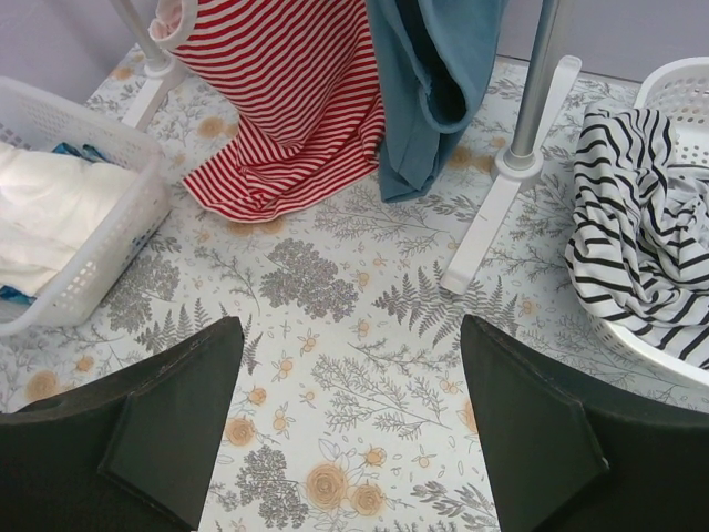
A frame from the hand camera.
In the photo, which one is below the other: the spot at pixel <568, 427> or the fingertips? the spot at pixel <568, 427>
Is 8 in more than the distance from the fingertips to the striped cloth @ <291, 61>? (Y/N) N
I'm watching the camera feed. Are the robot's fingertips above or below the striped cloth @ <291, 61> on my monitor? below
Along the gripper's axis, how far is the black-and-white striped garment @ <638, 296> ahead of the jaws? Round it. ~0.15 m
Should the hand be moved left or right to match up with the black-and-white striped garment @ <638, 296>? right
